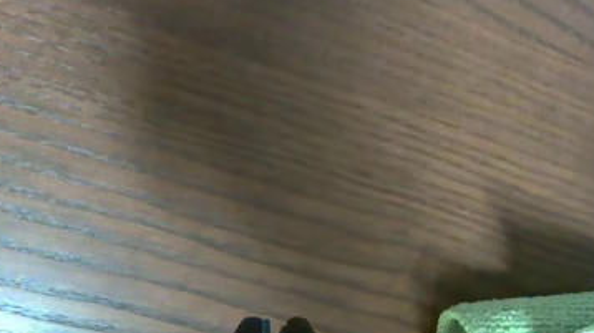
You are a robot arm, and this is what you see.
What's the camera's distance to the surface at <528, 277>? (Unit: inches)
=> 10.4 in
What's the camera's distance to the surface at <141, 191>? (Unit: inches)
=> 8.0 in
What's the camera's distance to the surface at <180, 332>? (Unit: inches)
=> 8.2 in
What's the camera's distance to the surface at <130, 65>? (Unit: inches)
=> 7.9 in
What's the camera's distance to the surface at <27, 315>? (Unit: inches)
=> 7.5 in
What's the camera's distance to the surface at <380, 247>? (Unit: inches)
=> 9.3 in
